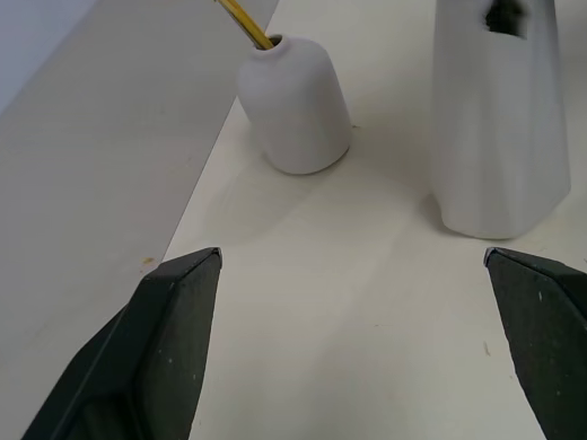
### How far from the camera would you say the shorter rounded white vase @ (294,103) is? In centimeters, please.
31.2 centimeters

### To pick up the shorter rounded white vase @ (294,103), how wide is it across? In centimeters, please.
7.3 centimeters

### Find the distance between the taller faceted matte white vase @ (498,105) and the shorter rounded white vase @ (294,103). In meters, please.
0.147 meters

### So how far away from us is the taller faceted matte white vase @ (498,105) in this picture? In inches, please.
8.3 inches

